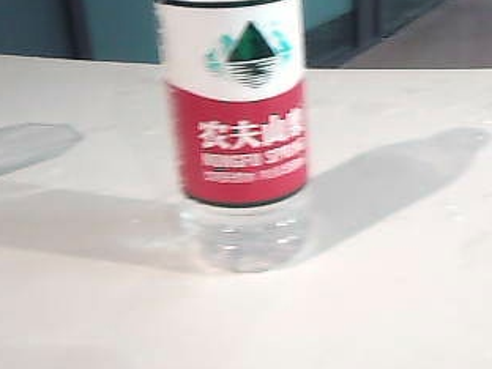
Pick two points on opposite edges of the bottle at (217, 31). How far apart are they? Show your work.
True size ≈ 6.0 cm
Edge pixels: (160, 36), (301, 26)
Size in pixels = sqrt((301 - 160)^2 + (36 - 26)^2) = 141 px
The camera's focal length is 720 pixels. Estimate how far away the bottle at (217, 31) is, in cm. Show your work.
Depth = focal length * true size / size in pixels = 720 * 6.0 / 141 = 30.6 cm
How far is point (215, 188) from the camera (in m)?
0.319
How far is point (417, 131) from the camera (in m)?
0.504
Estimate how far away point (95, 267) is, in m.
0.347
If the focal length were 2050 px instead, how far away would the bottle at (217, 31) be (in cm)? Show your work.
Depth = focal length * true size / size in pixels = 2050 * 6.0 / 141 = 87.2 cm
